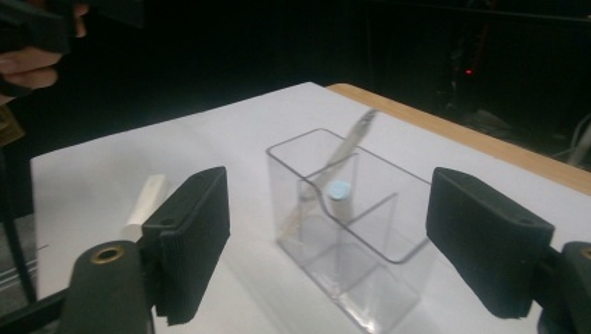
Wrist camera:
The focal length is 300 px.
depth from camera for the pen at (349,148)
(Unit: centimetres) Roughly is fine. 24 centimetres.
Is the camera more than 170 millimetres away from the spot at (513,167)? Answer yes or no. Yes.
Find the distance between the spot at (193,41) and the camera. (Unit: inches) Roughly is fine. 37 inches.
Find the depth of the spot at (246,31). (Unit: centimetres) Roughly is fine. 105 centimetres.
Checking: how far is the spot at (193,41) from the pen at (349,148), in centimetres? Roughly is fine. 89 centimetres.
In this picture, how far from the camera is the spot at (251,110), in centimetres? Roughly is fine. 55 centimetres.
